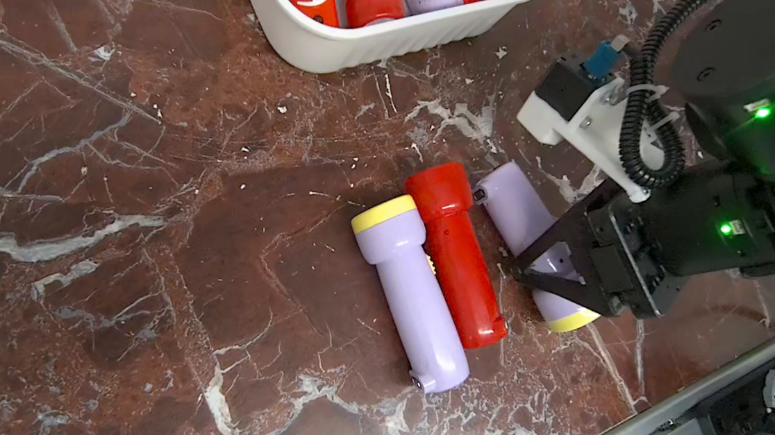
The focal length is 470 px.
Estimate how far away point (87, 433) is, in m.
0.259
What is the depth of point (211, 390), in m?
0.284
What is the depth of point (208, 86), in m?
0.330
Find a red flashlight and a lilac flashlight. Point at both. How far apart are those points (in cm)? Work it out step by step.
Red flashlight: at (440, 188), depth: about 32.6 cm
Lilac flashlight: at (389, 225), depth: about 30.2 cm
Gap in the image plane: about 4.6 cm
Depth gap = 32.6 - 30.2 = 2.4 cm
Straight-line distance = sqrt(gap in the image plane^2 + depth gap^2) = sqrt(4.6^2 + 2.4^2) = 5.2 cm
